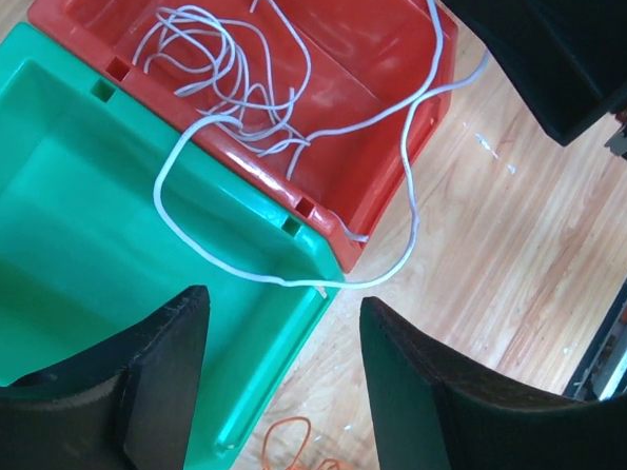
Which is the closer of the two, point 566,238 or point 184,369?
point 184,369

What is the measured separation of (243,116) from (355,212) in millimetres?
84

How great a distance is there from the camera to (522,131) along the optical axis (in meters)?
0.339

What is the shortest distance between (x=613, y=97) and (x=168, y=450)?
16.7 centimetres

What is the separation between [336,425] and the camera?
28.9cm

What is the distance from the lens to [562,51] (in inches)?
6.30

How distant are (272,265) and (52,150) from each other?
128 mm

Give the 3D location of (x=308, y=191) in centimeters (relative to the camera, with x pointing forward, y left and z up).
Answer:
(27.1, 0.4, 2.6)

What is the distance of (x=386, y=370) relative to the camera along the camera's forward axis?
10.7 cm

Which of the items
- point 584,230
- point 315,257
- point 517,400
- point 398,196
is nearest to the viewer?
point 517,400

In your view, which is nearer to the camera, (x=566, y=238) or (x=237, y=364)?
(x=237, y=364)

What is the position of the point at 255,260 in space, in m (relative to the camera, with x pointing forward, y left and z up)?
(0.258, 0.033, -0.015)

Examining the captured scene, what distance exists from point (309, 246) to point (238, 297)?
85mm

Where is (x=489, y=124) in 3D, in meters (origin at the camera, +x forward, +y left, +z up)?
(0.328, -0.123, 0.077)

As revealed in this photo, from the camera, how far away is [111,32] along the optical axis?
8.33 inches

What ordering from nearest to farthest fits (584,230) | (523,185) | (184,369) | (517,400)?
(517,400)
(184,369)
(523,185)
(584,230)

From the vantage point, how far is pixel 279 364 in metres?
0.229

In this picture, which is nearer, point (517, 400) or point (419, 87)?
point (517, 400)

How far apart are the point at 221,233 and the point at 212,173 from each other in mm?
77

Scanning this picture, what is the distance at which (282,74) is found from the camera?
0.873ft

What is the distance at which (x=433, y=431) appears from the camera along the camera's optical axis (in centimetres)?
7.5

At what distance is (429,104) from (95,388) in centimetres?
23.4

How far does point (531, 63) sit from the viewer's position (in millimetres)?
177
